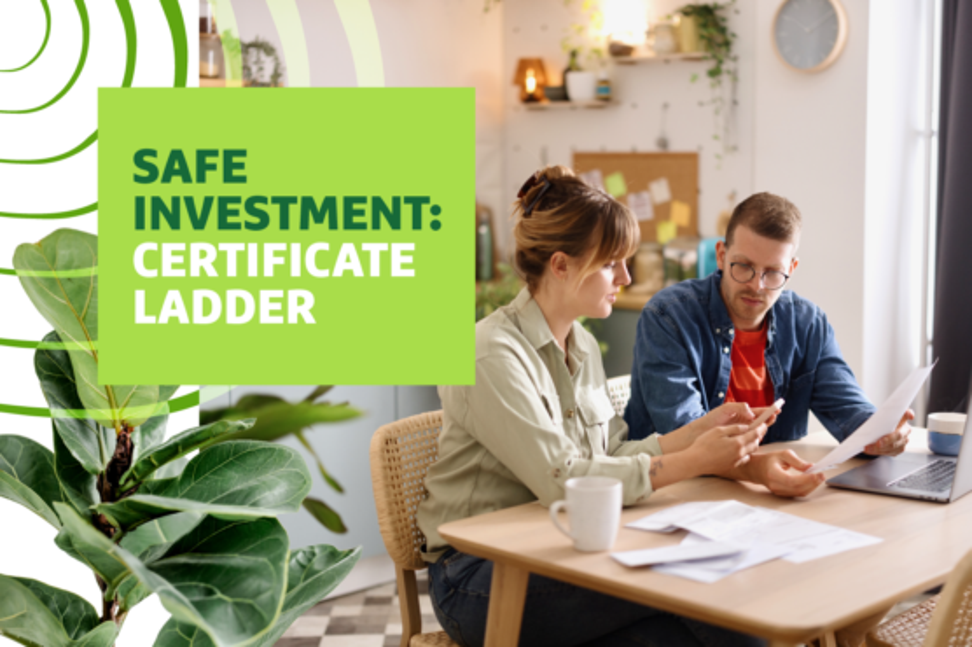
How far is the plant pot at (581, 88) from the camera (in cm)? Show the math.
Endpoints: (581, 71), (581, 102)
Physical span ≈ 12.5 cm
Span in the image = 102 - 71 = 31 px
Focal length ≈ 980 px
Depth = focal length · physical span / span in the image = 980 · 12.5 / 31 = 395.2 cm
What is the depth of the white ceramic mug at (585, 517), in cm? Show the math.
Endpoints: (585, 476), (585, 550)
Physical span ≈ 10.2 cm
Span in the image = 550 - 476 = 74 px
Depth = focal length · physical span / span in the image = 980 · 10.2 / 74 = 135.1 cm
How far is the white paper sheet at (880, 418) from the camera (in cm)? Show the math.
Endpoints: (816, 473), (935, 361)
Physical span ≈ 28.7 cm
Span in the image = √((935 - 816)² + (473 - 361)²) = 163 px
Depth = focal length · physical span / span in the image = 980 · 28.7 / 163 = 172.6 cm
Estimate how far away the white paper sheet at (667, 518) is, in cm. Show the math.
Endpoints: (626, 525), (720, 502)
Physical span ≈ 14.7 cm
Span in the image = √((720 - 626)² + (525 - 502)²) = 97 px
Depth = focal length · physical span / span in the image = 980 · 14.7 / 97 = 148.5 cm
